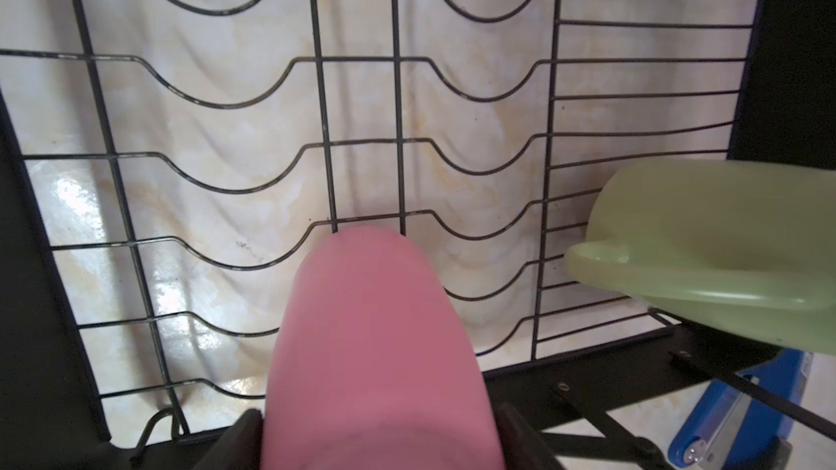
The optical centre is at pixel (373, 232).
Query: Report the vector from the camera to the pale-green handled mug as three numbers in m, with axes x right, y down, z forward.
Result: (0.154, 0.000, 0.147)
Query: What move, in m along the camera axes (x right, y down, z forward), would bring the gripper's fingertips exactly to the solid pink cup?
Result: (0.003, -0.010, -0.026)
